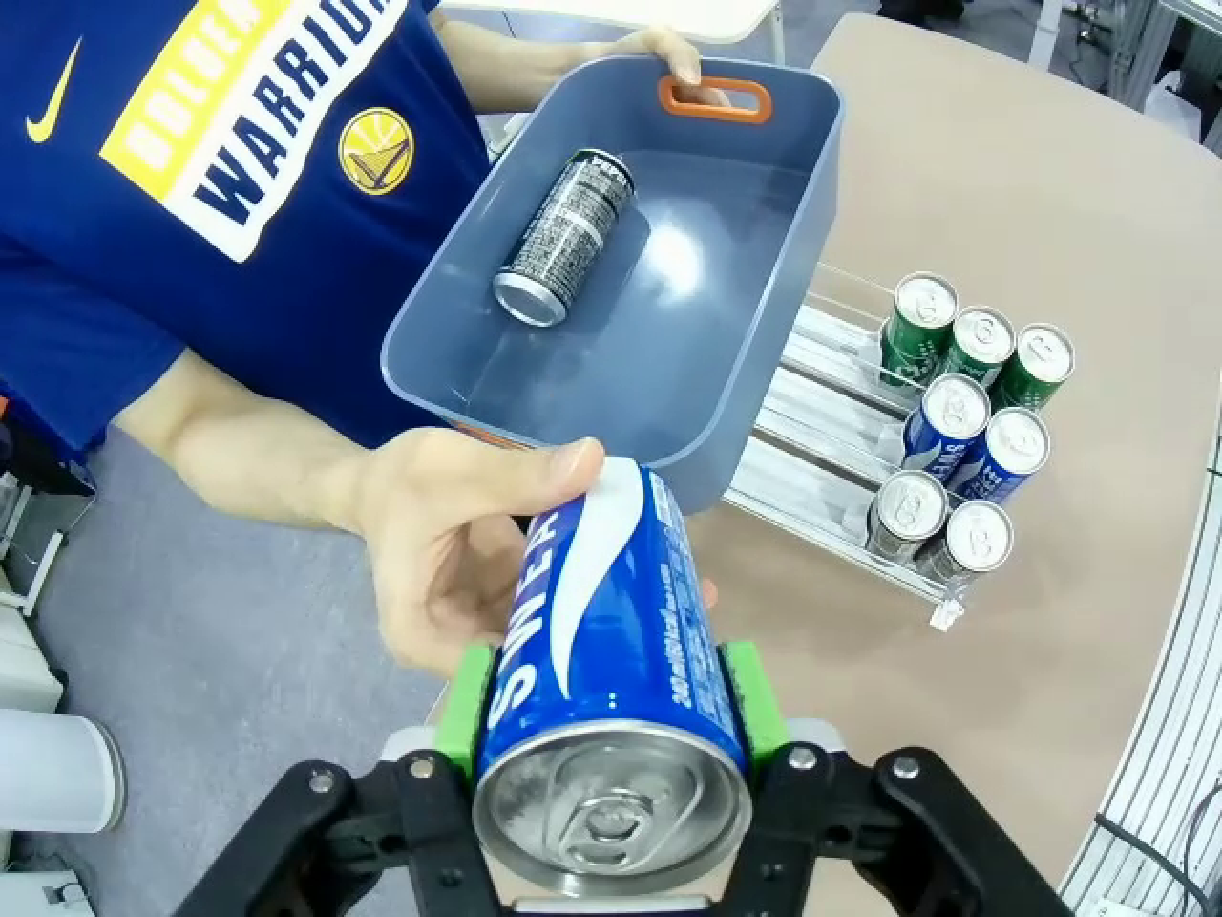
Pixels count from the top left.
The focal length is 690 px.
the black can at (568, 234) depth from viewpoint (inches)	18
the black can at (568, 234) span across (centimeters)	5
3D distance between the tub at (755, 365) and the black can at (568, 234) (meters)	0.18
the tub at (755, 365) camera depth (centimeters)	35
